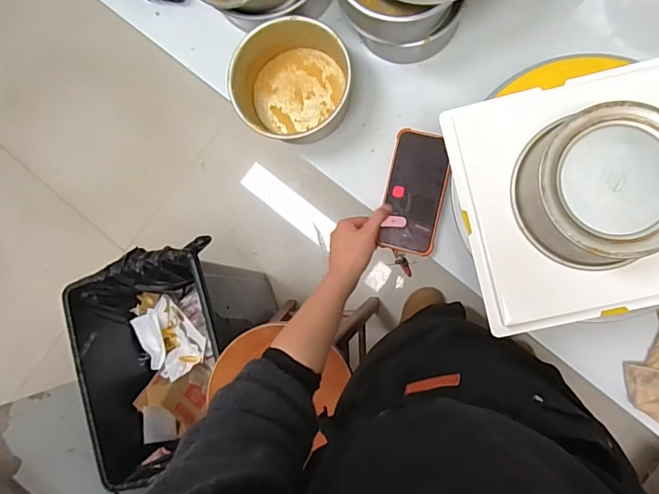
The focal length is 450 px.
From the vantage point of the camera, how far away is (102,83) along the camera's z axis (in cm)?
162.6

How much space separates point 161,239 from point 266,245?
377 millimetres

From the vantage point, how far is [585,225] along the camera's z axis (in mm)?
389

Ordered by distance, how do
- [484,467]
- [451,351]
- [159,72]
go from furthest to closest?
[159,72], [451,351], [484,467]

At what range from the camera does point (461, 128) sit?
1.602 ft

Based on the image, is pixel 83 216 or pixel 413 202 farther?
pixel 83 216

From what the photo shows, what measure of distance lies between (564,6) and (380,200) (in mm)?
373

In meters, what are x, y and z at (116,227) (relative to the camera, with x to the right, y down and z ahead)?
(-0.722, -0.071, 1.605)

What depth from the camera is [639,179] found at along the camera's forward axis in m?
0.386

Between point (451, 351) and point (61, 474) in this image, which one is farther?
point (61, 474)

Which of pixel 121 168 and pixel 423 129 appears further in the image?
pixel 121 168

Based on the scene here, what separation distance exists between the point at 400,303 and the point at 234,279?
1.782 feet

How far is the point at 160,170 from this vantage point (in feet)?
5.261

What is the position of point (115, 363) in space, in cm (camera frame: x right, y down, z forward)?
(-49.6, 27.1, 110.6)

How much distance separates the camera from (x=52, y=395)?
113.3 centimetres

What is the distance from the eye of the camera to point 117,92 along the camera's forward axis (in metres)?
1.624

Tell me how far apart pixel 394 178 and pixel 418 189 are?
0.037 metres

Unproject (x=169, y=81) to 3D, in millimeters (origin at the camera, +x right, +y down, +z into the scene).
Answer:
(-530, -555, 1539)

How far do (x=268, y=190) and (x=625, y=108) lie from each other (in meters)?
1.245

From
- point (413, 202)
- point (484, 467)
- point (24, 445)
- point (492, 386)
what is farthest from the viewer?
point (24, 445)

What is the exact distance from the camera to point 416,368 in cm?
51.0

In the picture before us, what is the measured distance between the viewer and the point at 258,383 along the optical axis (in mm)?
424

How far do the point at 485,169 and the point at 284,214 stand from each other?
110.7 cm
